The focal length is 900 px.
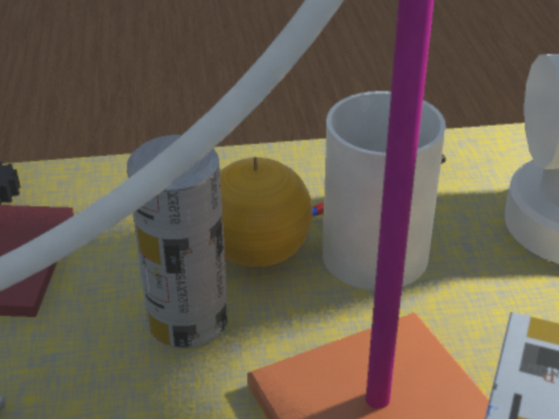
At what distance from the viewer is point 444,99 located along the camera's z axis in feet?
8.64

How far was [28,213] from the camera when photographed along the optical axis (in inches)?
26.51

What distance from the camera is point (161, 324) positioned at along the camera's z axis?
0.56 meters

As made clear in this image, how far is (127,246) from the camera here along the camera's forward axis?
658mm

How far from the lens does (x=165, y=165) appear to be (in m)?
0.36

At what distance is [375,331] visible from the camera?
0.48 meters

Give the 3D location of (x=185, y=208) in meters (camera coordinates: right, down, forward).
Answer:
(-0.053, -0.001, 0.505)

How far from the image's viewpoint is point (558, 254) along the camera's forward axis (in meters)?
0.63

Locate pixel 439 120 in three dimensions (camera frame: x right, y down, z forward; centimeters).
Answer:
(10.4, -5.7, 58.3)

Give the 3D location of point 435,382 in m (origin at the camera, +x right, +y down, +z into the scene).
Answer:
(0.093, 0.103, 0.535)

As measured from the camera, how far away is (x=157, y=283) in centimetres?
54.3

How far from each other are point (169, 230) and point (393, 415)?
0.17m

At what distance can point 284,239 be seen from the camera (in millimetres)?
603
